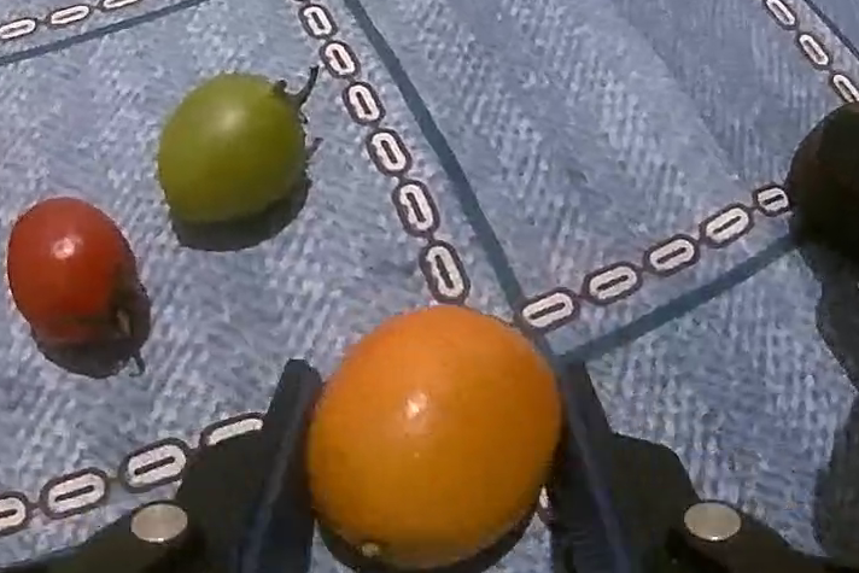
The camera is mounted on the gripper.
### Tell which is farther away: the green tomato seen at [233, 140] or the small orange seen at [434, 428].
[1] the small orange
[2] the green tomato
2

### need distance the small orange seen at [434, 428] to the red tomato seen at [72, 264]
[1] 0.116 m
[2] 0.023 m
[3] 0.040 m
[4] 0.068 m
4

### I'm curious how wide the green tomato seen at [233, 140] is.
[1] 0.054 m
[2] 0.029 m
2

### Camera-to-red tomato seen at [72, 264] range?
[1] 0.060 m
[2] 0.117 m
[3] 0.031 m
2

